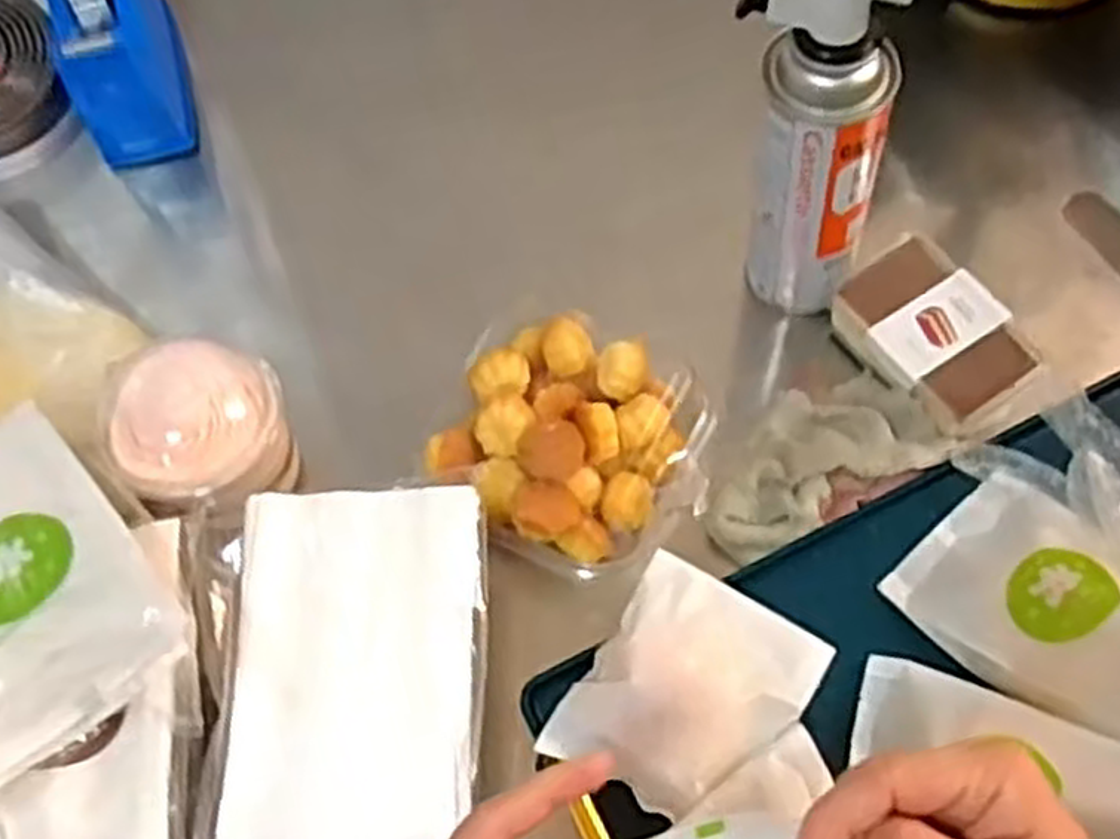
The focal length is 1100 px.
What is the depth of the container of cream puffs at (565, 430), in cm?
59.1
